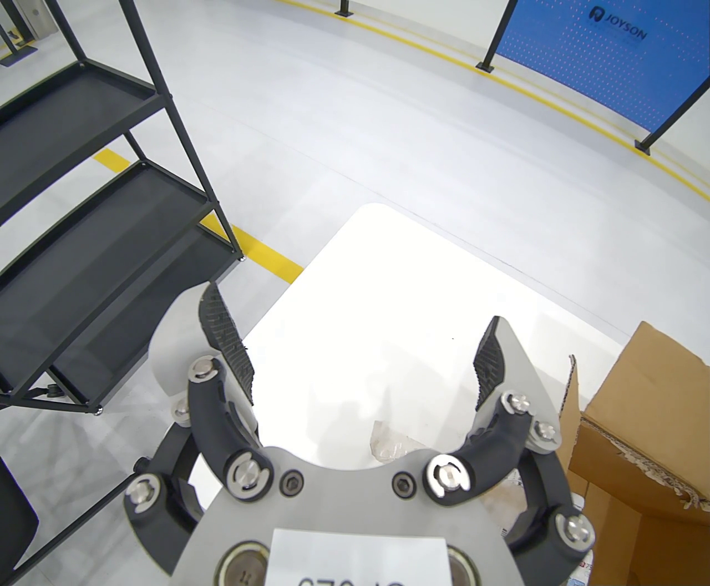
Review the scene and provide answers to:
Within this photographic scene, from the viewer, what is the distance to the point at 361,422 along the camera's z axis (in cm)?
39.0

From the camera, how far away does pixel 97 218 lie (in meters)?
0.82

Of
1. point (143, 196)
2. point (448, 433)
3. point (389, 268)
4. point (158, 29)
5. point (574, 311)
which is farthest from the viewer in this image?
point (158, 29)

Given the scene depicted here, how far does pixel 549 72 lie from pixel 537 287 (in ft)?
6.26

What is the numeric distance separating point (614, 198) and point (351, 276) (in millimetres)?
2103

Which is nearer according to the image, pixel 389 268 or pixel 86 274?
pixel 389 268

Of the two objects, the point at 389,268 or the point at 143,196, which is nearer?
the point at 389,268

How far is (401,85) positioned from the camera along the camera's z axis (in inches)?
71.25

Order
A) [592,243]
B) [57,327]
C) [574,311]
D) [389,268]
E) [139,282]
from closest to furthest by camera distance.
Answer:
1. [389,268]
2. [57,327]
3. [139,282]
4. [574,311]
5. [592,243]

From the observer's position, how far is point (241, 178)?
1.35 meters

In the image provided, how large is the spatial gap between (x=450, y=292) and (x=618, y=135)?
8.884 feet

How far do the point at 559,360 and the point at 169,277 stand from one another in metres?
1.27

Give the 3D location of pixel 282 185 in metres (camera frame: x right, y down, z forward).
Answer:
(-0.312, -0.582, 1.351)

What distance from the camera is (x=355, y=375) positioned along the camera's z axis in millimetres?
418

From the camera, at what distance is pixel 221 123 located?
151.1 cm

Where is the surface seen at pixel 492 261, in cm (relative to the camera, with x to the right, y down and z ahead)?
(73.0, -18.2, 127.9)

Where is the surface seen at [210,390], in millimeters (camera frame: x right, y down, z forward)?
(-42, 29, 83)

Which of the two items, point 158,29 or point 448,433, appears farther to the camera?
point 158,29

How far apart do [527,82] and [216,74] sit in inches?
94.56

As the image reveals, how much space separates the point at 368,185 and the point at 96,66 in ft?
3.64

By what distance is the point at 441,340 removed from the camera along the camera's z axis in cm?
45.7

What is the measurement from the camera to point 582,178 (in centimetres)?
160.3

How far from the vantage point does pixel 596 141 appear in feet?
5.88
